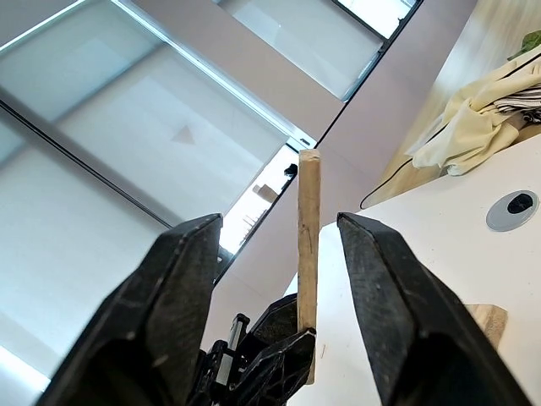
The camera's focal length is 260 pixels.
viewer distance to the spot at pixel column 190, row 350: 2.8 inches
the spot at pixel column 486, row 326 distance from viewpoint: 9.1 inches
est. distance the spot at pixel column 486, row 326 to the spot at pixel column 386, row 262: 9.9 inches
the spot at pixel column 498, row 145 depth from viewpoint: 15.0 inches
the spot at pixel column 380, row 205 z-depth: 25.6 inches
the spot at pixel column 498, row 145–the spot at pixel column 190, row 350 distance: 19.3 inches
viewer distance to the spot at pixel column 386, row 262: 2.5 inches
